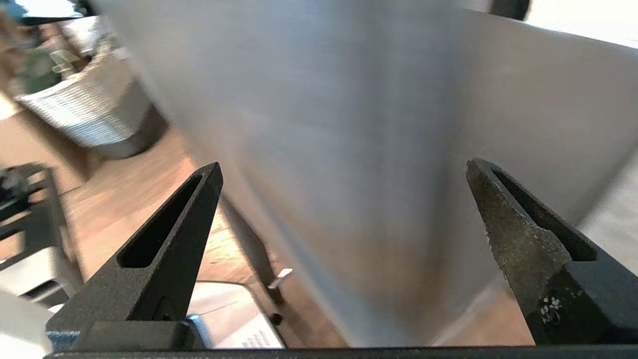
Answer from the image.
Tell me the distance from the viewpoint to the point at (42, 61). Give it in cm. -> The camera is 104.9 centimetres from the point at (42, 61).
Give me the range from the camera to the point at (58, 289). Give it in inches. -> The point at (58, 289) sits about 14.3 inches away.
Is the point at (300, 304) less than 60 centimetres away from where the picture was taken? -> No
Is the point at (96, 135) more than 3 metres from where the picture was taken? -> No
